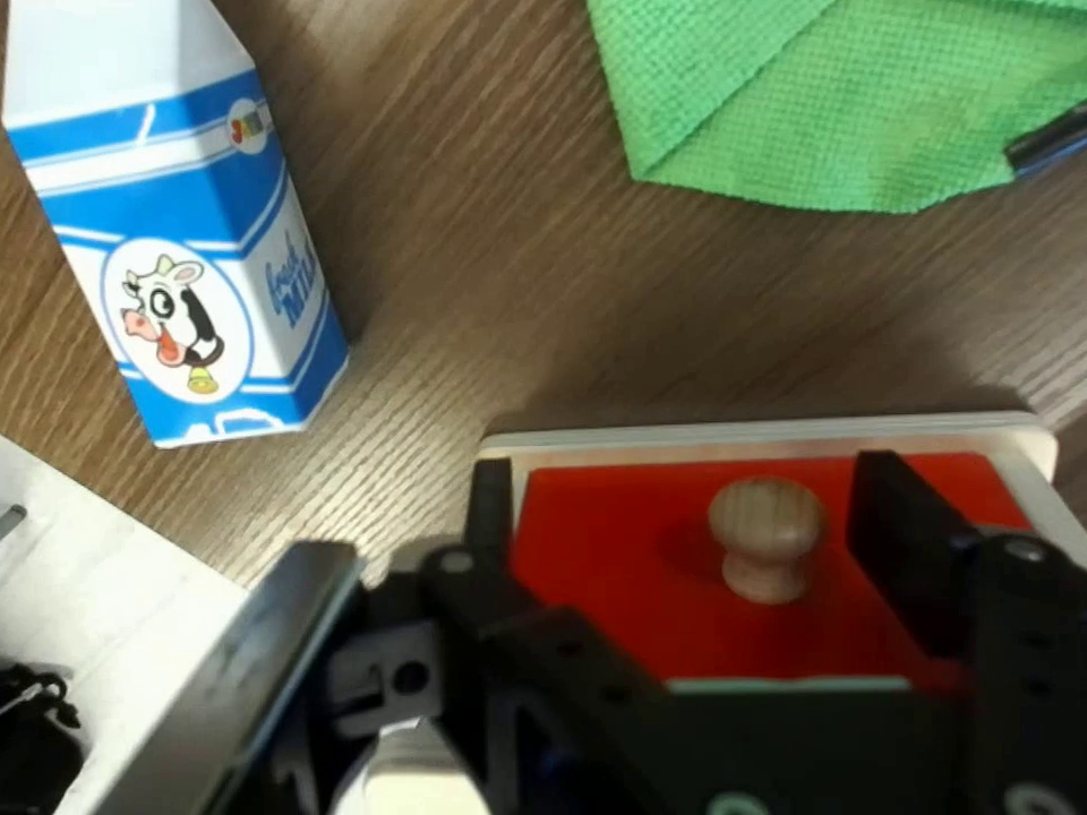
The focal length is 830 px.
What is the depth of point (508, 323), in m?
0.219
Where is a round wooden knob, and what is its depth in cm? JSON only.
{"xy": [764, 511], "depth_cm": 16.4}
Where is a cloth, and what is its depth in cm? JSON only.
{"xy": [801, 103], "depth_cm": 17.9}
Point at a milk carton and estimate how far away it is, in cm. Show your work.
Position in the image: (136, 111)
Edge pixels: (61, 245), (285, 171)
Apparent size = sqrt((285 - 61)^2 + (245 - 171)^2) = 236 px
Actual size ≈ 4.9 cm
Distance = focal length * actual size / apparent size = 830 * 4.9 / 236 = 17.2 cm
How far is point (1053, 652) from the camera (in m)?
0.090
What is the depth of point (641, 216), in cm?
20.0
